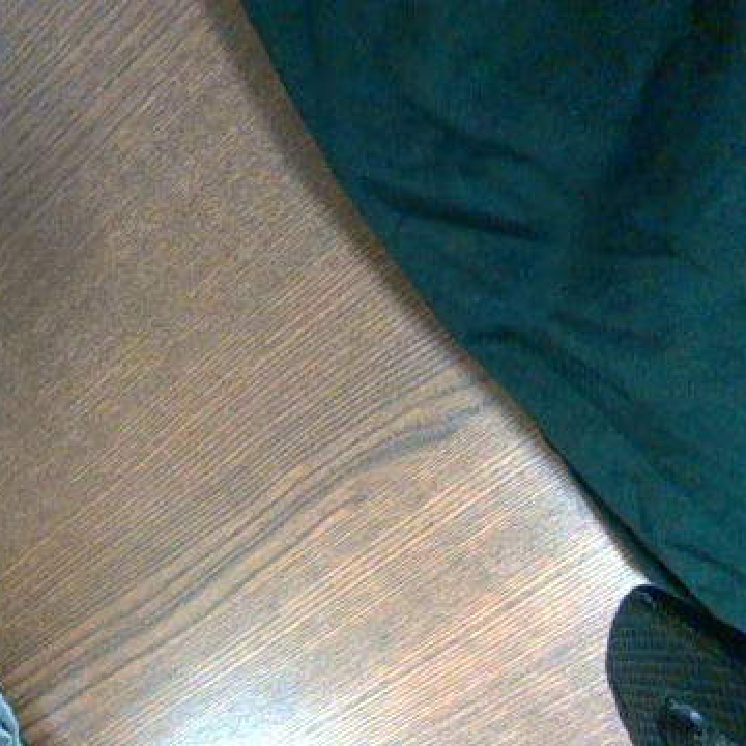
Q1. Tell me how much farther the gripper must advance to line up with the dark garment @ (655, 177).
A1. 172 millimeters

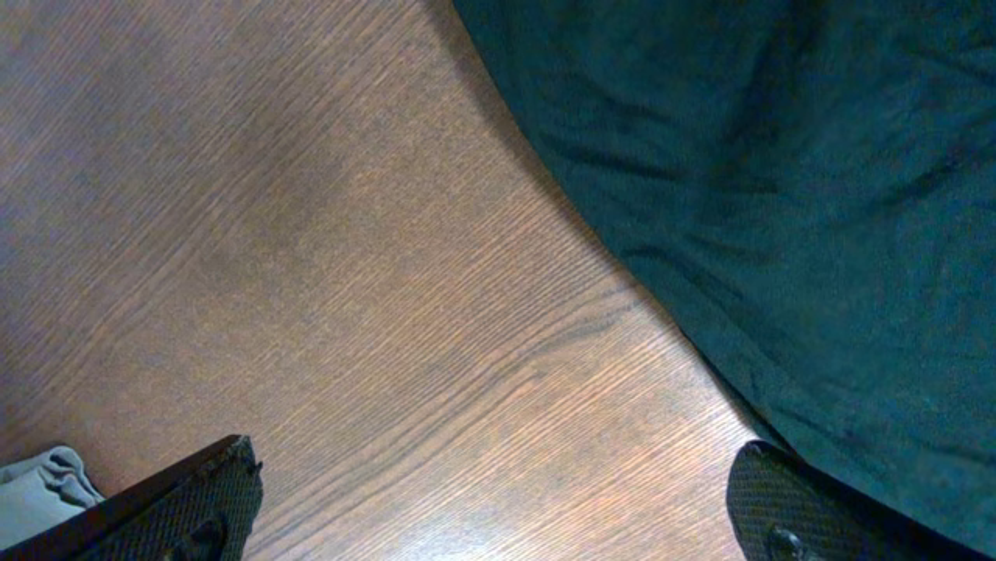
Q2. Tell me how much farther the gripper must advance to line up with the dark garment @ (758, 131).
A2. 172 millimeters

